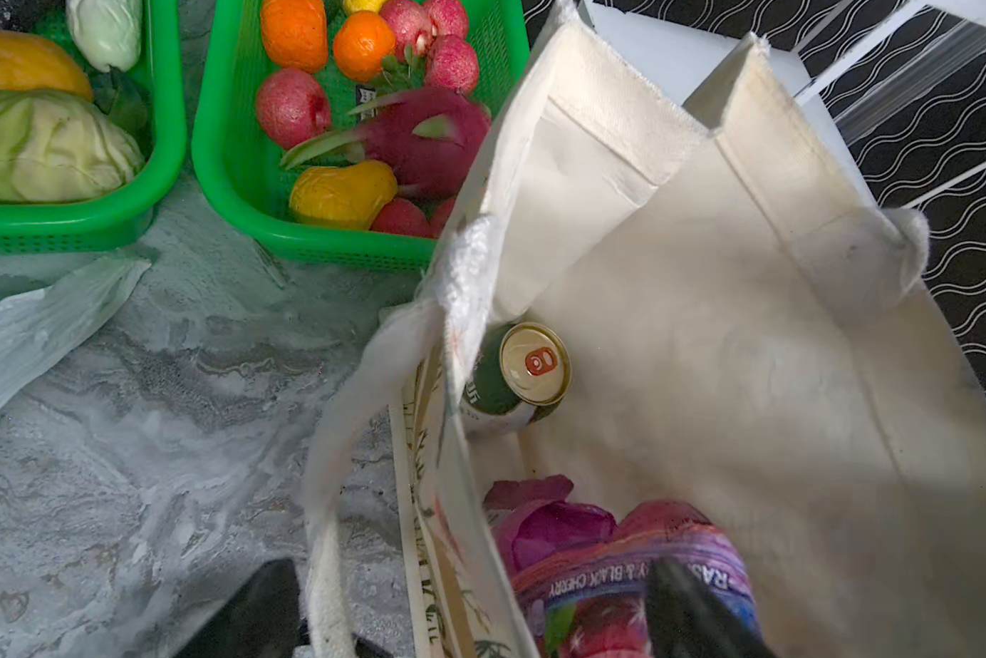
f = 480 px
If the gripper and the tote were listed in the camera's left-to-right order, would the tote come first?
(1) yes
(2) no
(2)
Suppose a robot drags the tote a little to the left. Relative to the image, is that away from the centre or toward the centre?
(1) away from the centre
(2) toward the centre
(2)
